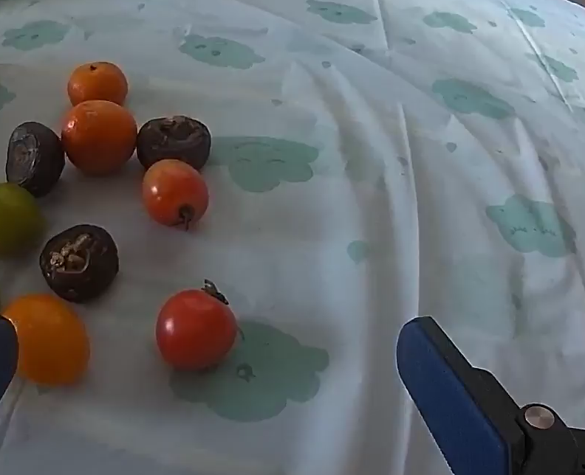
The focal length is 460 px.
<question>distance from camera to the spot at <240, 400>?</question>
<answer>Approx. 174 millimetres</answer>
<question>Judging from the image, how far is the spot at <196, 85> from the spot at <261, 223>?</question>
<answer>Approx. 122 millimetres</answer>
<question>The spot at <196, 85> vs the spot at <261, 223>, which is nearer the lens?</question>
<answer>The spot at <261, 223></answer>
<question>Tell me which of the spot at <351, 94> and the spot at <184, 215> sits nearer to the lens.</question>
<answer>The spot at <184, 215></answer>
